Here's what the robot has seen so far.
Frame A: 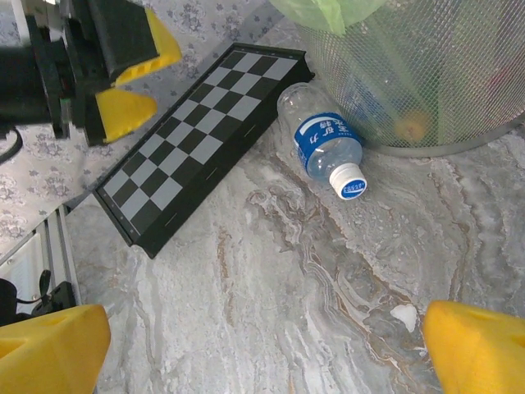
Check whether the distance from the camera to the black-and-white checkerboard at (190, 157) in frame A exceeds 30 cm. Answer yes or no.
yes
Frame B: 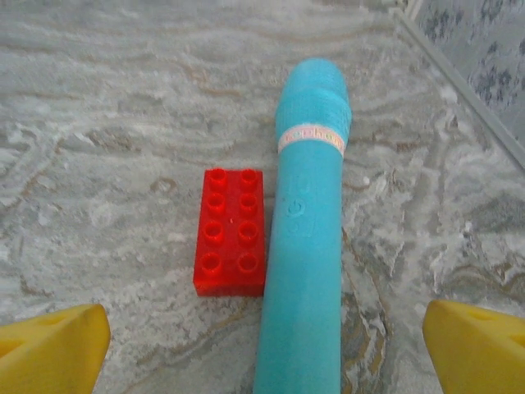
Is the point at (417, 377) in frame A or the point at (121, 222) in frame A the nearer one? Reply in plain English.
The point at (417, 377) in frame A sits closer.
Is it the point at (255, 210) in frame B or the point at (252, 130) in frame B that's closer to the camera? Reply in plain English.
Going with the point at (255, 210) in frame B.
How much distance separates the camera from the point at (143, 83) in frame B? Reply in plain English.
Depth: 23.9 cm.
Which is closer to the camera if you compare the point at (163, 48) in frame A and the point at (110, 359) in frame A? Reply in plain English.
The point at (163, 48) in frame A is closest.
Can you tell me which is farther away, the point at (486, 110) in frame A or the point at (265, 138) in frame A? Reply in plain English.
My answer is the point at (265, 138) in frame A.
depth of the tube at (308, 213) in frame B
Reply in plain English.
Its depth is about 14.2 cm.
